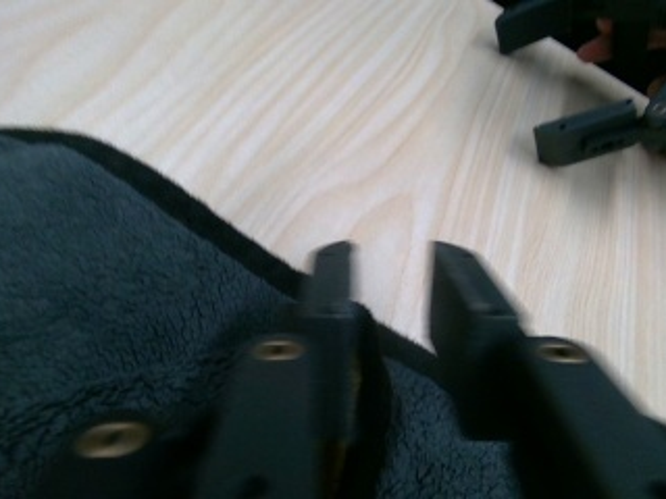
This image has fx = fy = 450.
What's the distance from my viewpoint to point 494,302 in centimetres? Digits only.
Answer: 7.8
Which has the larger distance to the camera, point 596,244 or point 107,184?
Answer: point 596,244
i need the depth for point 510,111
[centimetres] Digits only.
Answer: 23.3
